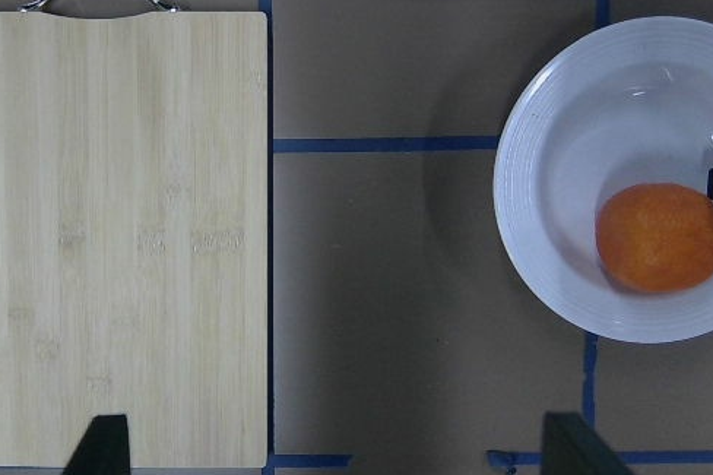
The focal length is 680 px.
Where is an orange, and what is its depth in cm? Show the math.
Location: (661, 236)
Edges: (661, 183), (661, 291)
Size in pixels = 291 - 183 = 108 px
True size ≈ 7.1 cm
Depth = focal length · true size / size in pixels = 680 · 7.1 / 108 = 44.7 cm
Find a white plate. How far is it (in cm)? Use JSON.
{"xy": [634, 105], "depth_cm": 47.9}
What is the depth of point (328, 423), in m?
0.511
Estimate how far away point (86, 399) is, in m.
0.504
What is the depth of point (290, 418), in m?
0.511
